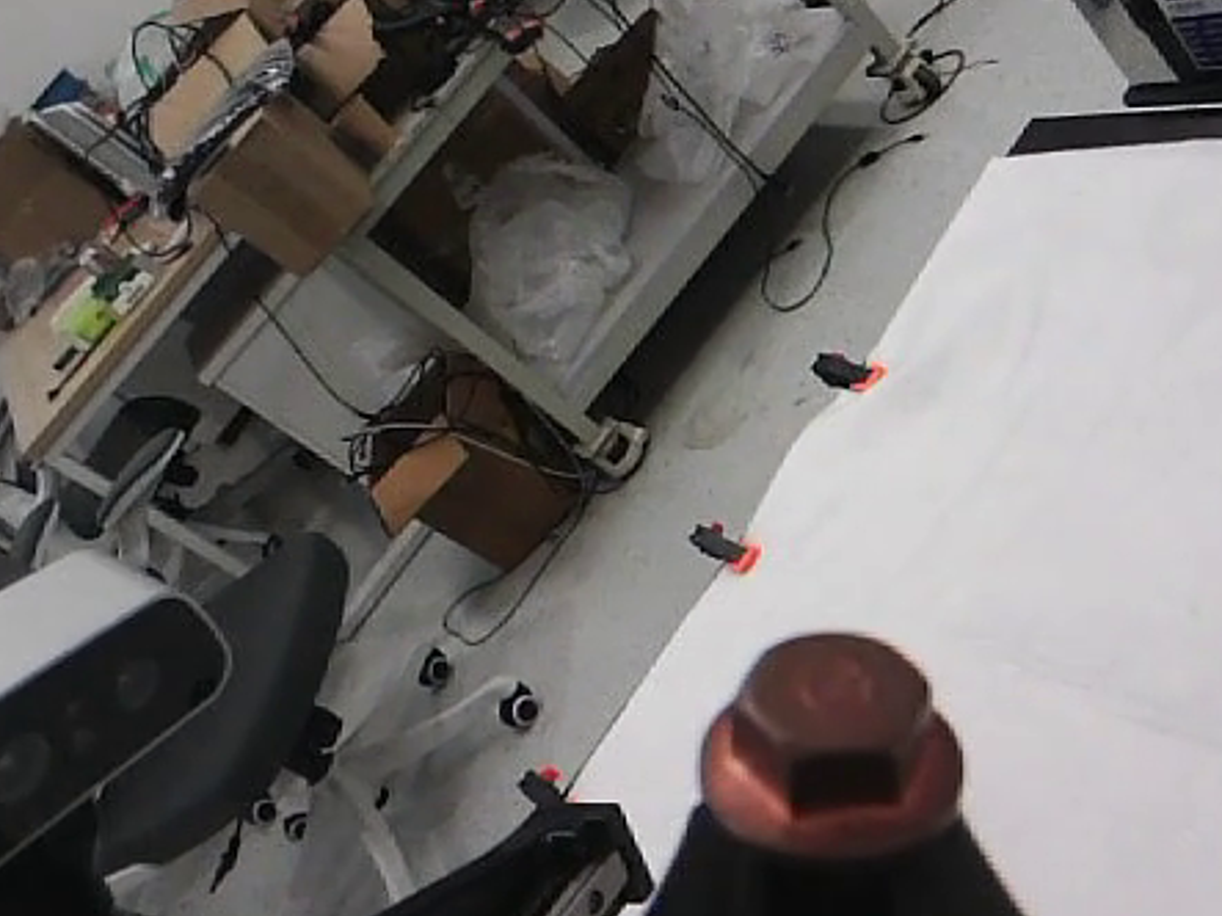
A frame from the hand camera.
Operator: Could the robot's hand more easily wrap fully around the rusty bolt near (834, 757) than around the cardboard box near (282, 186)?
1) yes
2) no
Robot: 1
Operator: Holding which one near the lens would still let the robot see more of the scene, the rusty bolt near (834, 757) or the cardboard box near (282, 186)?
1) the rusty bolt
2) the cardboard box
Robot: 1
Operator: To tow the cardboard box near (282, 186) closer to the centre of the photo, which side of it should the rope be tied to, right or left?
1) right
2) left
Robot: 1
